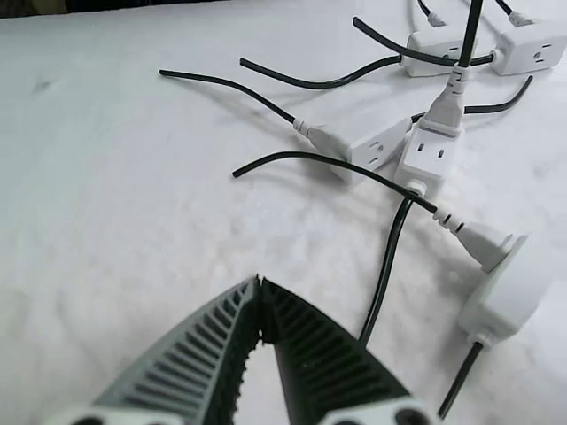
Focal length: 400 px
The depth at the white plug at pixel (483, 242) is 19.0 cm.
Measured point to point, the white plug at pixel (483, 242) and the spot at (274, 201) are 11.3 cm apart.
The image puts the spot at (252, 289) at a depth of 11.8 cm.
